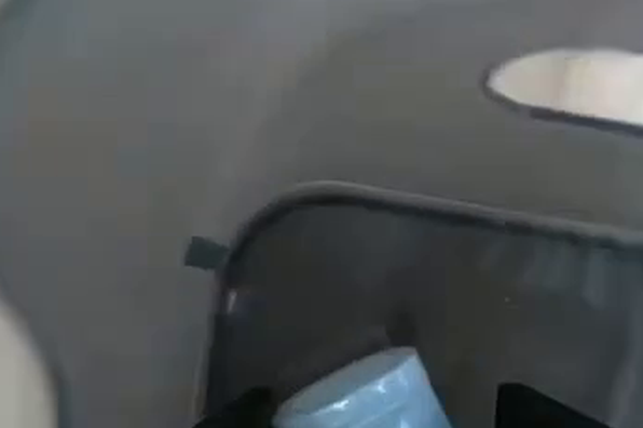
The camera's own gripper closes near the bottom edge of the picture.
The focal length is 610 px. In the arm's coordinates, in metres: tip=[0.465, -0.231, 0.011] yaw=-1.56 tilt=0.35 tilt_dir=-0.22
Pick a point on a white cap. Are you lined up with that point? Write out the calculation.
White cap: pixel (360, 425)
Going straight down, the gripper lands at: (397, 406)
Gap right in the image ≈ -0.009 m
Gap up in the image ≈ 0.000 m
Image right, in the arm's axes = (cos(yaw), sin(yaw)) = (cos(-1.56), sin(-1.56)) = (0.011, -1.000)
Image up, in the arm's axes = (-sin(yaw), cos(yaw)) = (1.000, 0.011)
Move = gap right · image right + gap up · image up = -0.009 · (0.011, -1.000) + 0.000 · (1.000, 0.011) = (0.000, 0.009) m
Goal = tip + move = (0.465, -0.231) + (0.000, 0.009) = (0.465, -0.222) m
Distance to move = √(0.000² + 0.009²) = 0.009 m
Lined up (within 0.02 m)? 0.009 < 0.02, so yes
